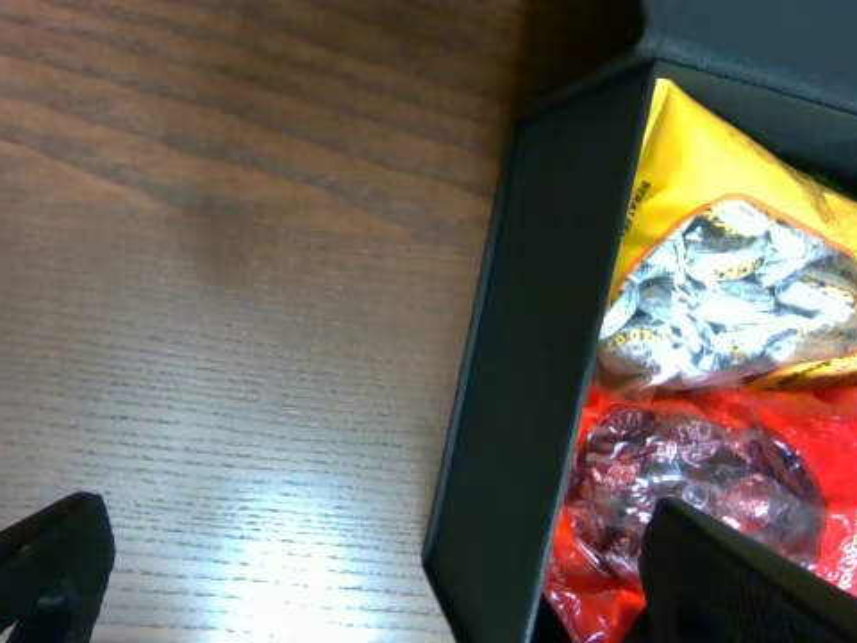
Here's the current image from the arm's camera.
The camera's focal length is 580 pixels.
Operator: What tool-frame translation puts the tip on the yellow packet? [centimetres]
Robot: right 12.1, up 0.9, forward 8.8
